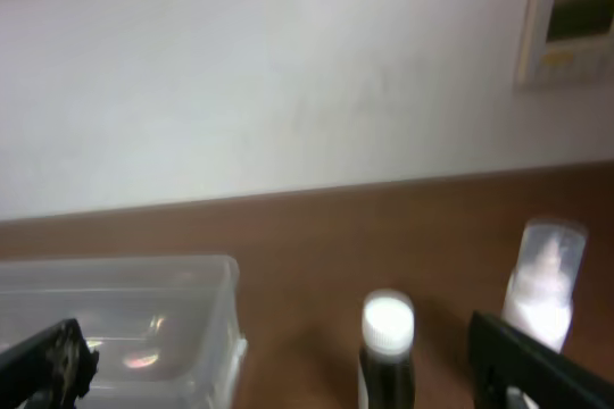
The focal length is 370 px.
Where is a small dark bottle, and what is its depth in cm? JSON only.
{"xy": [389, 323], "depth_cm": 21.7}
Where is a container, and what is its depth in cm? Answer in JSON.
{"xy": [151, 305], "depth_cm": 36.0}
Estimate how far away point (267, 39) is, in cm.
54.6
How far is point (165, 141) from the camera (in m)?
0.630
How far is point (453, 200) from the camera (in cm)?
54.8
